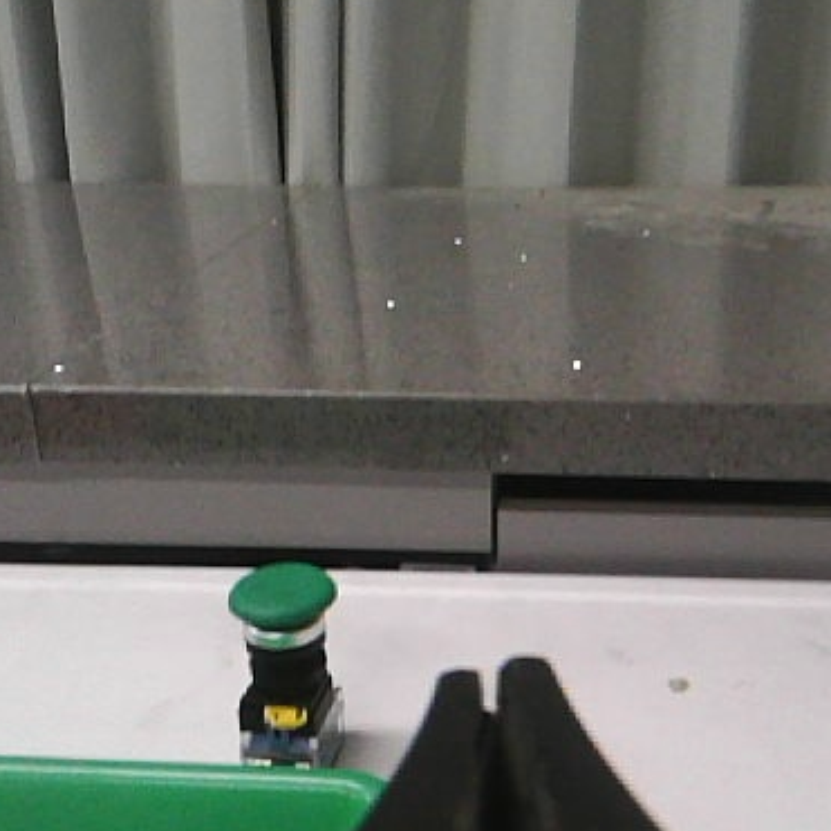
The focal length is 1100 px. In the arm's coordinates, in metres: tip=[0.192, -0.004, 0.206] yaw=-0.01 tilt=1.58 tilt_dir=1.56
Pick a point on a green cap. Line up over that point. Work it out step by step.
Green cap: at (283, 596)
Where the gripper would land: below the picture
Offset right in the picture ≈ -0.078 m
Offset up in the picture ≈ 0.250 m
Picture right, in the arm's axes = (cos(yaw), sin(yaw)) = (cos(-0.01), sin(-0.01)) = (1.000, -0.010)
Picture up, in the arm's axes = (-sin(yaw), cos(yaw)) = (0.010, 1.000)
Move = offset right × picture right + offset up × picture up = -0.078 × (1.000, -0.010) + 0.250 × (0.010, 1.000) = (-0.075, 0.251) m
Goal = tip + move = (0.192, -0.004) + (-0.075, 0.251) = (0.117, 0.247) m
Length of the move = √((-0.075)² + 0.251²) = 0.262 m
Already lined up (within 0.02 m)? 0.262 ≥ 0.02, so no
